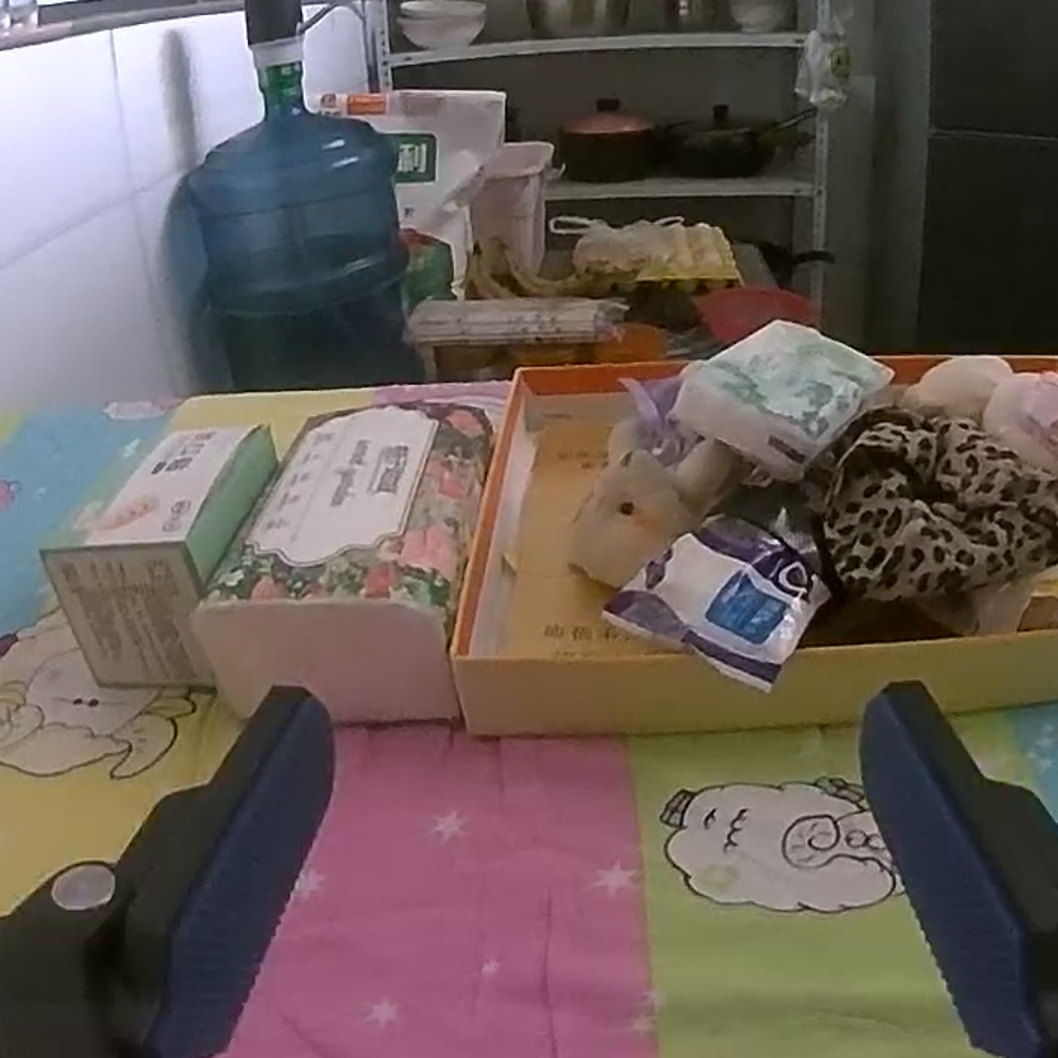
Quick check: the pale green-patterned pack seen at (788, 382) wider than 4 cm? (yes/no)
Yes.

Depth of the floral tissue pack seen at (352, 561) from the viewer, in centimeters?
28.5 cm.

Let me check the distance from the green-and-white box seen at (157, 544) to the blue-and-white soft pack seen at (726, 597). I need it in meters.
0.188 m.

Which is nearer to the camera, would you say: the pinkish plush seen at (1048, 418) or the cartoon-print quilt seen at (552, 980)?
The cartoon-print quilt.

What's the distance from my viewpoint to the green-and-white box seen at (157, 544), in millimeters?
284 mm.

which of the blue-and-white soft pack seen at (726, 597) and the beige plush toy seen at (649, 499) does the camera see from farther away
The beige plush toy.

